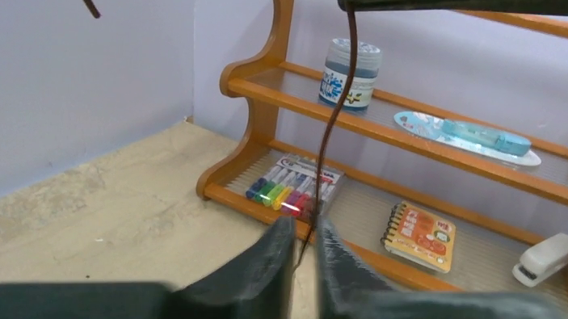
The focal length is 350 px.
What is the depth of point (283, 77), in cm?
48.8
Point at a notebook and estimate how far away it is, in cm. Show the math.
Pixel: (418, 238)
Endpoints: (388, 223), (452, 249)
Size in pixels = √((452 − 388)² + (249 − 223)²) = 69 px
Physical size ≈ 8.5 cm
Distance = focal length × physical size / size in pixels = 350 × 8.5 / 69 = 43.1 cm
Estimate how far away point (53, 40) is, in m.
0.410
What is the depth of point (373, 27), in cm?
49.8
